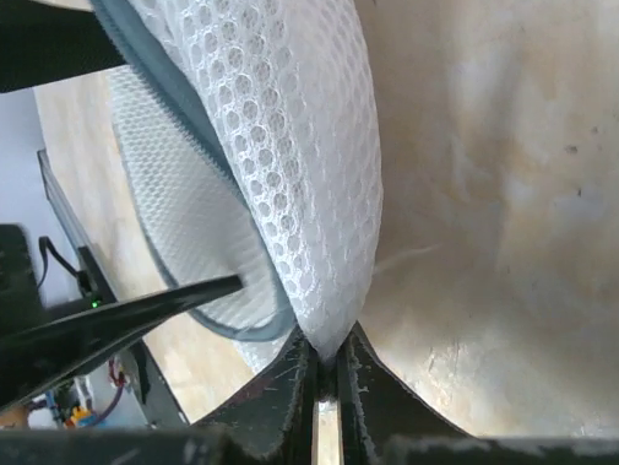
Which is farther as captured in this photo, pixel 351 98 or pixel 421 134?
pixel 421 134

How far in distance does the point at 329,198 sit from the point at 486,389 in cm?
6.9

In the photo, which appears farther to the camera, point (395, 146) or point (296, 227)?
point (395, 146)

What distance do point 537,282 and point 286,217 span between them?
0.057m

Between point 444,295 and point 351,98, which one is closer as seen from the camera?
point 351,98

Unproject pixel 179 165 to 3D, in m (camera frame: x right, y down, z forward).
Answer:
(-0.045, -0.024, 0.191)

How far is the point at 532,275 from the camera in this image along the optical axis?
0.370 feet

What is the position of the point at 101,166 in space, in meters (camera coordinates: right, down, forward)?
(-0.173, -0.055, 0.458)

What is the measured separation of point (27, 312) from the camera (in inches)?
7.63

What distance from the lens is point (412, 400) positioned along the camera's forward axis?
8.5 cm

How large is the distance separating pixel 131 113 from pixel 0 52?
0.144 feet

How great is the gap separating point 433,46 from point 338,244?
0.170 feet

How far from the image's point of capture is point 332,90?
0.338 feet

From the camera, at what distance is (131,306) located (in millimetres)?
166

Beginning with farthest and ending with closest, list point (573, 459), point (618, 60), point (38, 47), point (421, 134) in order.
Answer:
point (38, 47), point (421, 134), point (618, 60), point (573, 459)

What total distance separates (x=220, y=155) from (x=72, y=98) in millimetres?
427

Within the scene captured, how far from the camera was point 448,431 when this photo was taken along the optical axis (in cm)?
7.1

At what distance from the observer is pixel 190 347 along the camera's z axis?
0.367 m

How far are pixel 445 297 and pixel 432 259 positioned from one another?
0.011 m

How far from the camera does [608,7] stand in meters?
0.087

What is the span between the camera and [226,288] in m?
0.182

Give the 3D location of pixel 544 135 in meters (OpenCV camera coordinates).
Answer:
(0.047, -0.019, 0.102)

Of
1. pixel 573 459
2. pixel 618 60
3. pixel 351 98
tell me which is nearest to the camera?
pixel 573 459
